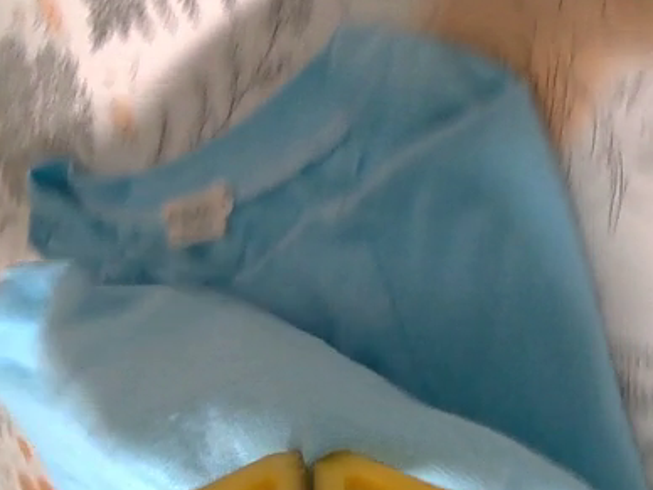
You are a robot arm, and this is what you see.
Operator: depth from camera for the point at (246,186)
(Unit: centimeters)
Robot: 20.6 cm
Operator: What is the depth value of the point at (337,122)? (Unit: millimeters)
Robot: 177 mm
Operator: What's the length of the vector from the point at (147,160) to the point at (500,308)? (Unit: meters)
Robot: 0.149 m
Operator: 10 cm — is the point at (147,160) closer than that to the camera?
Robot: no
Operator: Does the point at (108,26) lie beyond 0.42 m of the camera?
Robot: no
